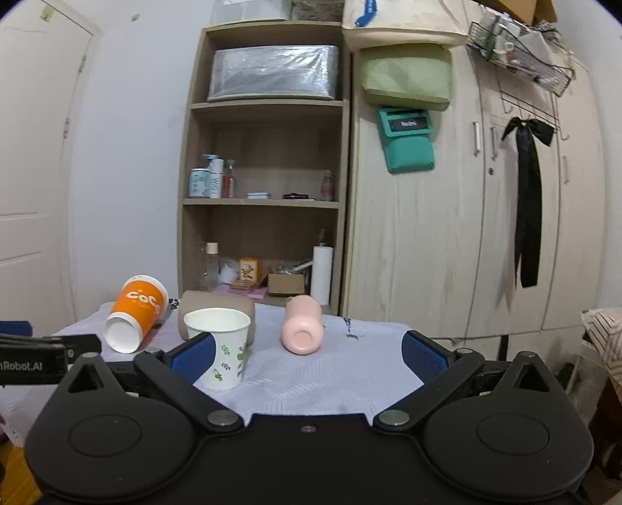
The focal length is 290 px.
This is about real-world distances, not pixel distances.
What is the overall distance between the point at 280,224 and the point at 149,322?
72.9cm

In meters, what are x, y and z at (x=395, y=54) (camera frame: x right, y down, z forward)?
(0.220, -0.531, 0.548)

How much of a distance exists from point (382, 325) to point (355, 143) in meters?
0.464

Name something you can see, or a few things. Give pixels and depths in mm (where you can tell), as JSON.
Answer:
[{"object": "pink cup", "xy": [301, 330], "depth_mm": 381}, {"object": "orange cup", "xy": [134, 313], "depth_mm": 344}, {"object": "tan cup", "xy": [194, 307]}]

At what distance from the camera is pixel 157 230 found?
114.6cm

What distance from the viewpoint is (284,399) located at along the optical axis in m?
0.282

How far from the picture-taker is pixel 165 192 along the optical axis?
112.0 centimetres

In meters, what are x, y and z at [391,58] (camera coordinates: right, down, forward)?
(0.208, -0.517, 0.554)

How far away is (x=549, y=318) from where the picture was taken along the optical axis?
771 millimetres

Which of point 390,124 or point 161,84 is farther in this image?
point 161,84

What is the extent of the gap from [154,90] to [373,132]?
107.8cm

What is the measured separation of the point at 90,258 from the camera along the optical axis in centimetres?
116.8

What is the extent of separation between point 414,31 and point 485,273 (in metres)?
0.690

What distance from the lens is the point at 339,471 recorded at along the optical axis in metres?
0.042

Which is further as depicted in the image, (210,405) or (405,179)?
(405,179)

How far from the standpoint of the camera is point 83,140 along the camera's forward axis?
1056 millimetres

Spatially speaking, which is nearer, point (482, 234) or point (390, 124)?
point (390, 124)

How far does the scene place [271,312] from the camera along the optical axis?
19.93 inches
